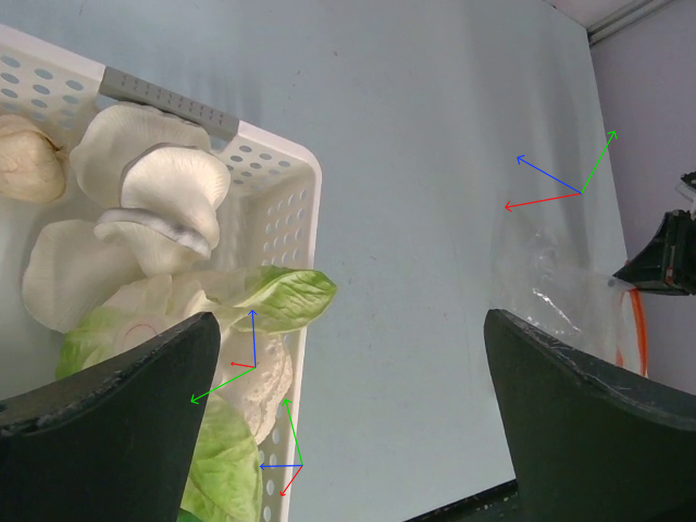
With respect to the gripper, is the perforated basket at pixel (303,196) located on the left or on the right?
Left.

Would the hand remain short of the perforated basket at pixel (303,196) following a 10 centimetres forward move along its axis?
Yes.

